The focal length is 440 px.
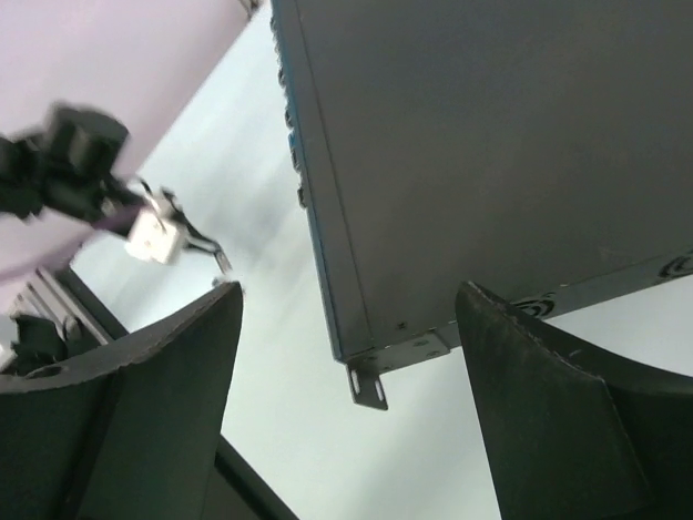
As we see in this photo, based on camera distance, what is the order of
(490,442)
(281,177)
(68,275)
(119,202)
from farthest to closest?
1. (68,275)
2. (281,177)
3. (119,202)
4. (490,442)

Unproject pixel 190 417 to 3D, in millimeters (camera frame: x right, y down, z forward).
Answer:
(-40, 40, 111)

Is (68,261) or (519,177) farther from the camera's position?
(68,261)

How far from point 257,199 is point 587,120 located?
605mm

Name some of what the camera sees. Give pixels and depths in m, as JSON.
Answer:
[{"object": "switch", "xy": [488, 136], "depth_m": 0.220}]

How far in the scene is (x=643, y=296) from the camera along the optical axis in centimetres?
42.9

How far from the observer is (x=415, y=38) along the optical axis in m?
0.280

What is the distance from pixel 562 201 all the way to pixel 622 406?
14.5cm

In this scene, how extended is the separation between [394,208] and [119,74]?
2.661 feet

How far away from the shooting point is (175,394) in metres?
0.102

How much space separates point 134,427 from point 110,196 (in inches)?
17.33

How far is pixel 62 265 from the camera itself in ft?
2.854

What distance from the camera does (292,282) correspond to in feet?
2.059

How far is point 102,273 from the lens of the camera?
2.737 ft

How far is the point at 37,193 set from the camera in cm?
43.3

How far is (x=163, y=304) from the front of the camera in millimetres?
716

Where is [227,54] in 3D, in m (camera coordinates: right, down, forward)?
(-0.278, -0.481, 1.011)

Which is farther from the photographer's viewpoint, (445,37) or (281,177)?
(281,177)
